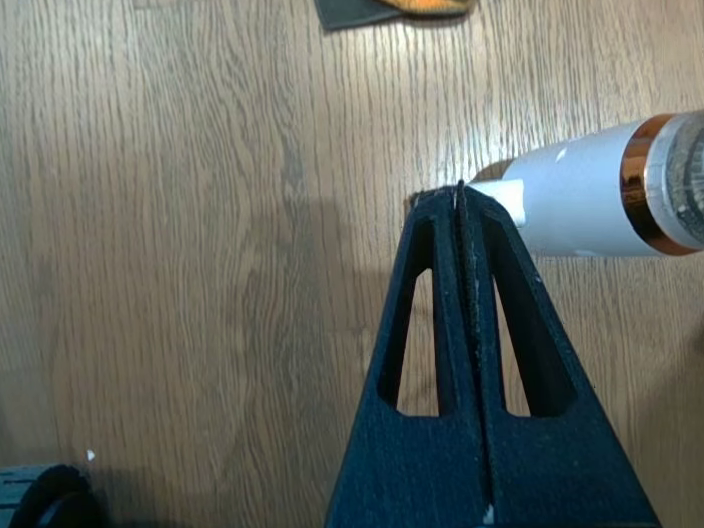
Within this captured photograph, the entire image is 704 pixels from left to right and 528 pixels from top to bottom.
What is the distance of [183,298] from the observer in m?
0.564

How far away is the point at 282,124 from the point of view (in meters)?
0.542

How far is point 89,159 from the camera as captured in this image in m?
0.562

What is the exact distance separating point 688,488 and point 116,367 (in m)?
0.510

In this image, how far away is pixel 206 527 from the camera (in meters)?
0.580

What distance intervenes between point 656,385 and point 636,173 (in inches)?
11.71

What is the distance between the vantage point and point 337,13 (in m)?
0.523

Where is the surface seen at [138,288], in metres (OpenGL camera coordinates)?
(-0.184, -0.020, -0.568)

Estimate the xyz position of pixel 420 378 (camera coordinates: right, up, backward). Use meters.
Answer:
(0.057, -0.096, -0.540)

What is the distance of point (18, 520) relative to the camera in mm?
483

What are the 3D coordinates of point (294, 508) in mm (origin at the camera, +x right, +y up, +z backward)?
(-50, -213, -570)

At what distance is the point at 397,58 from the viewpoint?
527mm

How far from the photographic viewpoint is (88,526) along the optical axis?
56.0 cm

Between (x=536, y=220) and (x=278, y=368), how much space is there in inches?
10.82

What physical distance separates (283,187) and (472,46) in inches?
7.80

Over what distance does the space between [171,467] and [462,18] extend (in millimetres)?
461

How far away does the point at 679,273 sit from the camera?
0.529 metres

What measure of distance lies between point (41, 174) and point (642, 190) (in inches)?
19.32
